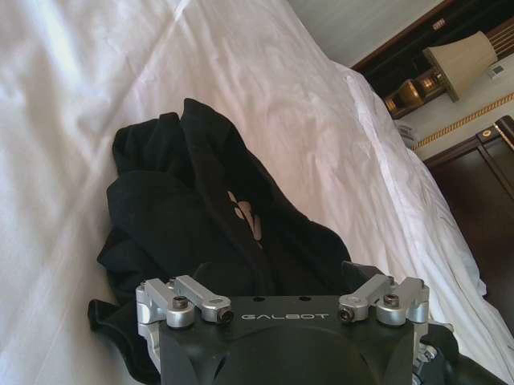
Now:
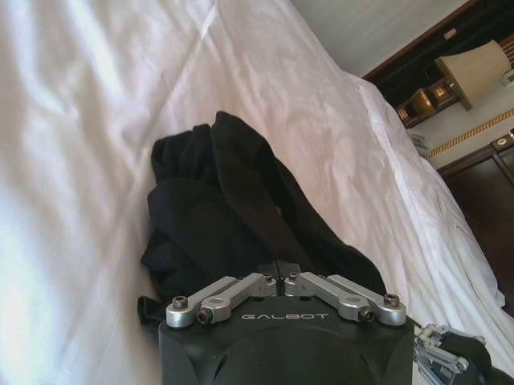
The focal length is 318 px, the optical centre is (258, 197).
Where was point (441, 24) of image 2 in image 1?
[429, 14]
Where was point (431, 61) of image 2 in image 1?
[419, 51]
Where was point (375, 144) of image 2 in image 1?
[361, 135]
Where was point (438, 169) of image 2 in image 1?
[425, 160]
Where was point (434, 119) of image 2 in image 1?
[422, 110]
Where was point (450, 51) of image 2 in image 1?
[438, 42]
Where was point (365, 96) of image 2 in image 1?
[352, 86]
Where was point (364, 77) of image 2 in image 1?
[352, 67]
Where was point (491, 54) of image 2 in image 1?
[478, 45]
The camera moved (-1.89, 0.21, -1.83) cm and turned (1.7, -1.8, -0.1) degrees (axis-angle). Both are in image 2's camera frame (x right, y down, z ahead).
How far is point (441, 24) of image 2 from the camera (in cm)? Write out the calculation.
In image 1: (429, 14)
Lens distortion: small
With the camera's turn undone = (429, 14) rotated by (-1.7, 1.8, 0.1) degrees = (439, 24)
Parallax in x = 439 − 441 = -2 px, too small to triangulate
Depth ≈ 303.7 cm
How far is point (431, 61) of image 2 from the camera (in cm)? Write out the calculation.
In image 1: (419, 51)
Lens distortion: small
With the camera's turn undone = (419, 51) rotated by (-1.7, 1.8, 0.1) degrees = (430, 60)
Parallax in x = 430 − 431 = -1 px, too small to triangulate
Depth ≈ 314.7 cm
